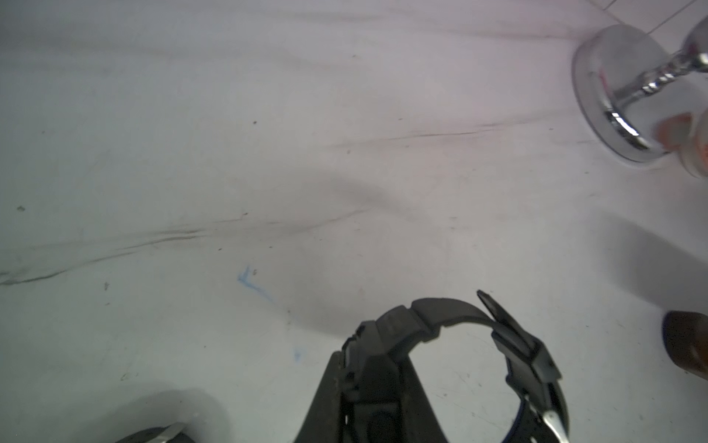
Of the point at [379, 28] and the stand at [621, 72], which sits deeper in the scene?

stand at [621, 72]

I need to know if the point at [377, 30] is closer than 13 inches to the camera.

Yes

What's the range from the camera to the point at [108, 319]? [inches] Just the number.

4.9

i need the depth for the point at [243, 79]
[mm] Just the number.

166

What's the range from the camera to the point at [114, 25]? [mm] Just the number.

149

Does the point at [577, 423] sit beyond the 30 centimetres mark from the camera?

No

